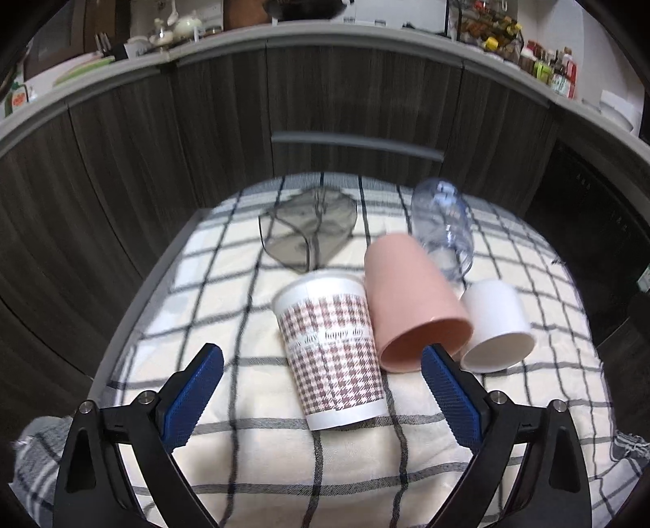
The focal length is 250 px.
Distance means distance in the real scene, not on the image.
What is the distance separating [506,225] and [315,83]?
2.144 ft

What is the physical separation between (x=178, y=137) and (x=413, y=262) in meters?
0.987

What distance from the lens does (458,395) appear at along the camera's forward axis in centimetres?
7.3

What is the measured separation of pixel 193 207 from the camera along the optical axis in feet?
3.175

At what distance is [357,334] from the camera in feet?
0.489

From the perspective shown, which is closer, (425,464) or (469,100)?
(425,464)

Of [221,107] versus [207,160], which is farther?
[207,160]

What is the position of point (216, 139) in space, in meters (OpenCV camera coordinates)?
(-0.395, -0.505, 0.763)

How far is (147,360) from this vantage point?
0.587 feet

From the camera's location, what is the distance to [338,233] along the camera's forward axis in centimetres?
26.7

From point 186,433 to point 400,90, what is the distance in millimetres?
845

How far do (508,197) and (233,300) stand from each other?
100.2 cm

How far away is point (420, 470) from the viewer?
132mm

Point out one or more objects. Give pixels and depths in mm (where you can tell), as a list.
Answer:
- pink cup [414, 299]: 157 mm
- houndstooth paper cup [331, 351]: 140 mm
- clear plastic cup [445, 230]
- white cup [496, 325]: 151 mm
- smoky grey cup [311, 232]: 237 mm
- checked cloth [228, 284]: 241 mm

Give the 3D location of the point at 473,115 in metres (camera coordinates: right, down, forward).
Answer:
(0.480, -0.513, 0.567)

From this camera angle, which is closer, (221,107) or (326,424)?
(326,424)

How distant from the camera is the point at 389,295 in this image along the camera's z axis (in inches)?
6.78

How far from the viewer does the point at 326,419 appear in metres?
0.124
